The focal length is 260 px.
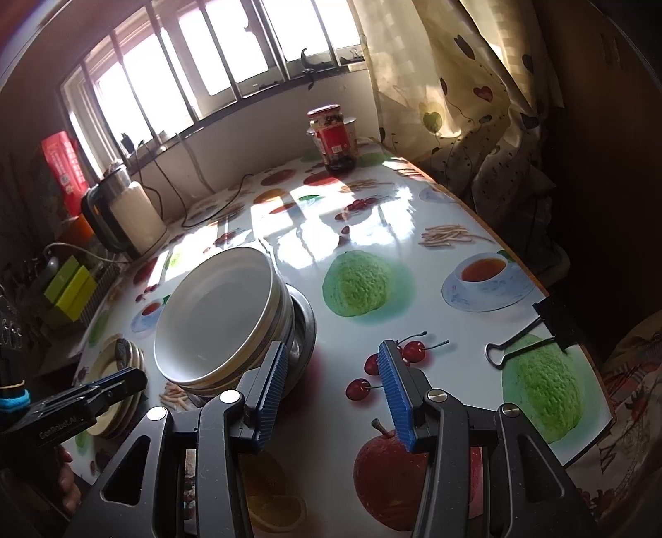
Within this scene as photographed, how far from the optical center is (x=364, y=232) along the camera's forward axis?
30.6cm

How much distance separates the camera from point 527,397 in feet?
0.405

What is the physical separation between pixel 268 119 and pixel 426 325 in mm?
653

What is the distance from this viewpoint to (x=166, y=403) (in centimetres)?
20.9

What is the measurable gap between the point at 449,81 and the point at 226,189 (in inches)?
25.83

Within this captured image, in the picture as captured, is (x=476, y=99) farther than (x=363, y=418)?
Yes

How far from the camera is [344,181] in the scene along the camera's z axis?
0.436 meters

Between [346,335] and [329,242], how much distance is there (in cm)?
13.8

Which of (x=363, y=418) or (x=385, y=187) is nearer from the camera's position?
(x=363, y=418)

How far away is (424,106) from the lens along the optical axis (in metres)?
0.422

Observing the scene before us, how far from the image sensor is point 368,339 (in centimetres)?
20.5

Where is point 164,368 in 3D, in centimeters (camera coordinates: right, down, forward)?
(-10.9, 5.7, 13.4)

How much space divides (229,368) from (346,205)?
301 mm

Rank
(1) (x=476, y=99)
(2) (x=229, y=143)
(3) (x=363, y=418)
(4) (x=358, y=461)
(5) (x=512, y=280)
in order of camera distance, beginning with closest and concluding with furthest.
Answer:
(4) (x=358, y=461), (3) (x=363, y=418), (5) (x=512, y=280), (1) (x=476, y=99), (2) (x=229, y=143)

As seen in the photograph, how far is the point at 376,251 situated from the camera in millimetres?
275

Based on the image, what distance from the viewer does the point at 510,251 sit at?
0.216 metres

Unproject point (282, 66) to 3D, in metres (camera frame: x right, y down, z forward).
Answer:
(-0.126, -0.566, 0.484)

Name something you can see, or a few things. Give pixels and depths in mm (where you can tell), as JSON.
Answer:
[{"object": "binder clip", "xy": [526, 339], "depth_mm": 152}, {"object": "table", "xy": [393, 232], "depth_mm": 289}, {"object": "cream plate", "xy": [104, 360]}]
